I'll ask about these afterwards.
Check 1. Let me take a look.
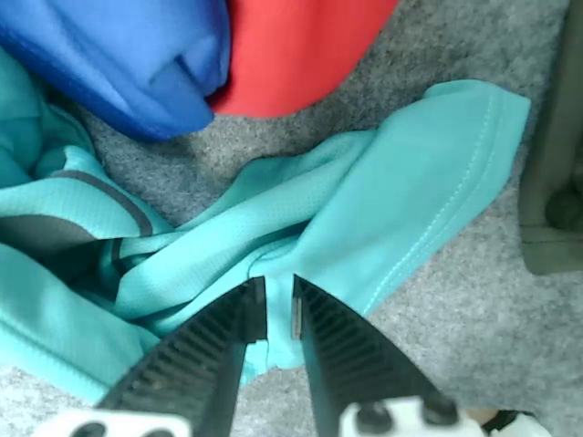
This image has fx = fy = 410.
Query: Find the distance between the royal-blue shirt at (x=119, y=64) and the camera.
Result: I'd say 3.3 in.
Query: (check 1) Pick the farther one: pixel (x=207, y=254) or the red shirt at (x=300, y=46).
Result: The more distant is pixel (x=207, y=254).
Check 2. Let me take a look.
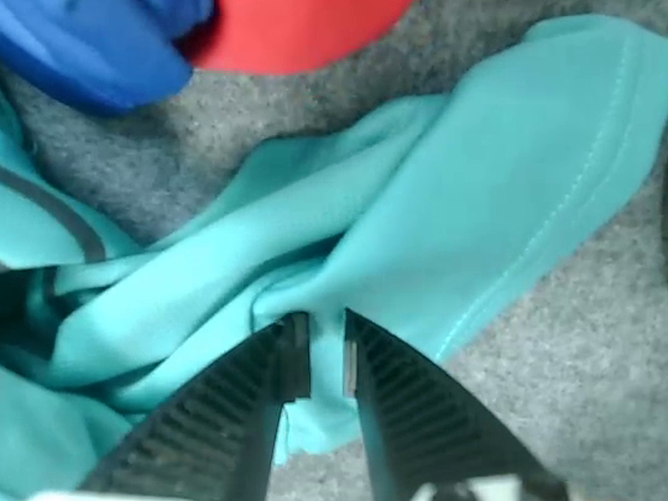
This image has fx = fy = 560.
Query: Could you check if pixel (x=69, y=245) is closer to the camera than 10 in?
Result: Yep.
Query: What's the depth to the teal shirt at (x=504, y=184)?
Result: About 4.2 in.
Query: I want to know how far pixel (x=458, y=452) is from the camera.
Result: Pixel (x=458, y=452) sits about 3.4 in away.
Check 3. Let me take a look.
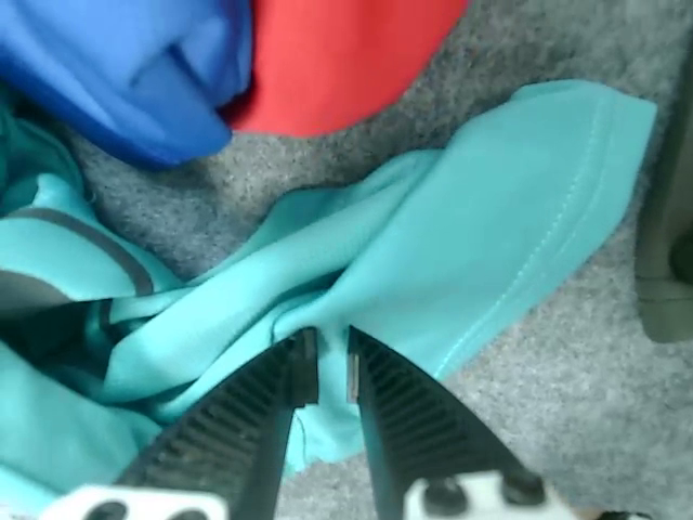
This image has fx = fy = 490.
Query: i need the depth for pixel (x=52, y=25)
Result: Close to 2.6 in.
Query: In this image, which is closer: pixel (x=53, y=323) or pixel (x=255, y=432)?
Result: Pixel (x=255, y=432) is closer.
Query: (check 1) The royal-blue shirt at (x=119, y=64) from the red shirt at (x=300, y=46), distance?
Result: About 1.8 in.
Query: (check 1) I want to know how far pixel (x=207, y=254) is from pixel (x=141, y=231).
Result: It comes to 0.8 in.
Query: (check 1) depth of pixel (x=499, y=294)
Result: 7.0 in or so.
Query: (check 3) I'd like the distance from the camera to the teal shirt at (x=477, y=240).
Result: About 4.3 in from the camera.
